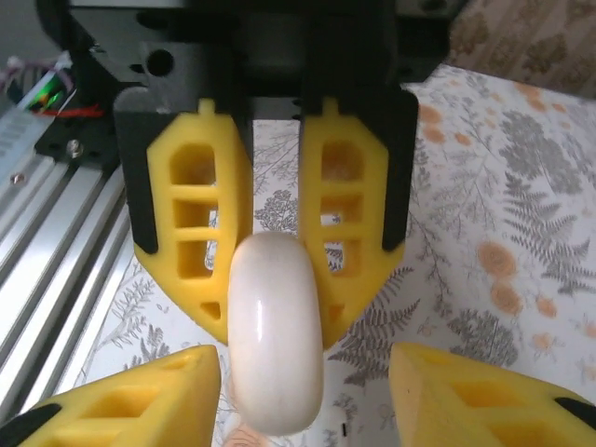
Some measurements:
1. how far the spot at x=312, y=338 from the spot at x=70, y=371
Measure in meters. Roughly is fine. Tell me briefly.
Between the spot at x=312, y=338 and the spot at x=70, y=371, the distance is 0.23 m.
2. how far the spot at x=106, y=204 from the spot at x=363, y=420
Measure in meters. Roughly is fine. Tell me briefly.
Between the spot at x=106, y=204 and the spot at x=363, y=420, the distance is 0.27 m.
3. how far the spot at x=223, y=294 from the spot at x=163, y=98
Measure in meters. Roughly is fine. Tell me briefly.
Between the spot at x=223, y=294 and the spot at x=163, y=98, the distance is 0.05 m.
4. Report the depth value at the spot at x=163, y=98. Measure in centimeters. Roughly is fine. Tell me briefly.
Along the camera's viewing axis, the spot at x=163, y=98 is 8 cm out.
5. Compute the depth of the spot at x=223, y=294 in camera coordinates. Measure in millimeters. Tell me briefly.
In this image, the depth of the spot at x=223, y=294 is roughly 93 mm.
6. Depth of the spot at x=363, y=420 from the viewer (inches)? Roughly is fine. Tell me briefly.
The spot at x=363, y=420 appears at a camera distance of 10 in.
